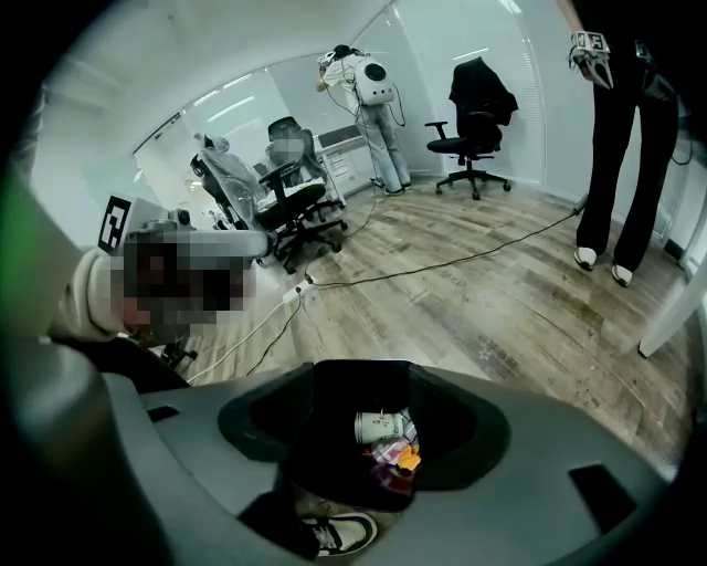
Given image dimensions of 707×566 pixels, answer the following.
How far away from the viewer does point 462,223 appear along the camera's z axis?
89.8 cm

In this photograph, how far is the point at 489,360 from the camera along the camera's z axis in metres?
0.38

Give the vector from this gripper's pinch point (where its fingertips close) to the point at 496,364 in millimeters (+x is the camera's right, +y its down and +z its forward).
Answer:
(397, 170, 260)

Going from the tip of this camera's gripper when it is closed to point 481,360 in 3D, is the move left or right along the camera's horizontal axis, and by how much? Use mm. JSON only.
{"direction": "right", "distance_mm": 359}

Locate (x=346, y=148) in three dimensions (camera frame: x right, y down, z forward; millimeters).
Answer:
(-152, -1709, 1743)

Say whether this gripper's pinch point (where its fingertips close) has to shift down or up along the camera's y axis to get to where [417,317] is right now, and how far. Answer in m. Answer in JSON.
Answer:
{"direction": "down", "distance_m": 0.063}

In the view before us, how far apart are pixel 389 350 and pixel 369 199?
184.2cm

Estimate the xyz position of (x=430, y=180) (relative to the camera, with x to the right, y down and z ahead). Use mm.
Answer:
(869, -1269, 1741)

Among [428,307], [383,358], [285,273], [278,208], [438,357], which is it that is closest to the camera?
[438,357]

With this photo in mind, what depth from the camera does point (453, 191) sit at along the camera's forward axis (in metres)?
1.29

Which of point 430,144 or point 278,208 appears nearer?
point 278,208

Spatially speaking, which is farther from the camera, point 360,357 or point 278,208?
point 278,208

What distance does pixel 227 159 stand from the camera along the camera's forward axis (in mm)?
788

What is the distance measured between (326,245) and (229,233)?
121.2cm

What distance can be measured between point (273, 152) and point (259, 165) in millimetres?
664

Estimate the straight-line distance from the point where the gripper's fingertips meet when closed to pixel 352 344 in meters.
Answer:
0.51

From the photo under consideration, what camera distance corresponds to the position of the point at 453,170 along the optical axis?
5.239 feet

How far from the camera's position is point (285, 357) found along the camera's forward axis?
0.65 meters

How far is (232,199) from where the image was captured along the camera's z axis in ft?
2.64

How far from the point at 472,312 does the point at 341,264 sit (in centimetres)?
73.6

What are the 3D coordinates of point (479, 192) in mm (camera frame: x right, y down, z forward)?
(1034, -789, 1132)

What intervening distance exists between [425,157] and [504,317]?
2268 mm

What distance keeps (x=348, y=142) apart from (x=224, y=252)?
2.23 meters

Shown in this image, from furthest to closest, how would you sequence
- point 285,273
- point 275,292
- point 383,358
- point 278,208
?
point 285,273 > point 275,292 > point 278,208 > point 383,358

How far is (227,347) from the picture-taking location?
2.700 ft

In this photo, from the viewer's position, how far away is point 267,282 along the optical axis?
121.7 centimetres

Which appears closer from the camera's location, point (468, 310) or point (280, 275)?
point (468, 310)
